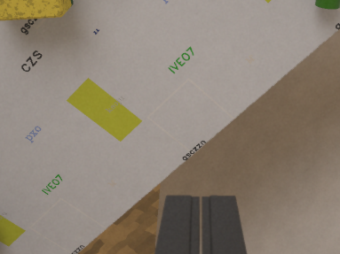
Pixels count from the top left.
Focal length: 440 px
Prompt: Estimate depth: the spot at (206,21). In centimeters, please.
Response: Roughly 38.3 centimeters.

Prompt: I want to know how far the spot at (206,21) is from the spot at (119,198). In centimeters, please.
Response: Roughly 22.0 centimeters.

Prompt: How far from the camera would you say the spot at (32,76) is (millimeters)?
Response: Roughly 416 millimeters.

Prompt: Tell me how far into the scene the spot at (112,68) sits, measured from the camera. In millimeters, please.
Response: Roughly 409 millimeters.

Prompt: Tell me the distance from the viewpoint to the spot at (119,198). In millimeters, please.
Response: Roughly 488 millimeters.

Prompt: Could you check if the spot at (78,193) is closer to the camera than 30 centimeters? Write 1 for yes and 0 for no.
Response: 0

